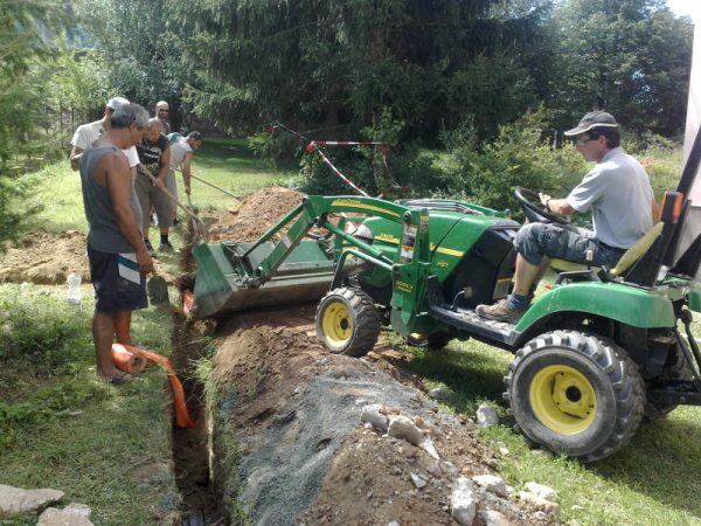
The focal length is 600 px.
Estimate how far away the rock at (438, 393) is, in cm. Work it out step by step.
Edges: (427, 394), (448, 392)
Physical size ≈ 17.4 cm
Size in pixels = √((448 − 427)² + (394 − 392)²) = 21 px
Depth = focal length × physical size / size in pixels = 600 × 17.4 / 21 = 497.1 cm
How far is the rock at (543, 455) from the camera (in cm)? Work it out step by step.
Edges: (530, 450), (554, 457)
Physical size ≈ 16.2 cm
Size in pixels = √((554 − 530)² + (457 − 450)²) = 25 px
Depth = focal length × physical size / size in pixels = 600 × 16.2 / 25 = 388.8 cm
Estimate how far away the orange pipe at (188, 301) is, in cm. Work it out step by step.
Edges: (188, 289), (187, 314)
Physical size ≈ 30.7 cm
Size in pixels = √((188 − 187)² + (314 − 289)²) = 25 px
Depth = focal length × physical size / size in pixels = 600 × 30.7 / 25 = 736.8 cm
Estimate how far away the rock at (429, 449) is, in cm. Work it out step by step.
Edges: (420, 442), (440, 459)
Physical size ≈ 15.0 cm
Size in pixels = √((440 − 420)² + (459 − 442)²) = 26 px
Depth = focal length × physical size / size in pixels = 600 × 15.0 / 26 = 346.2 cm
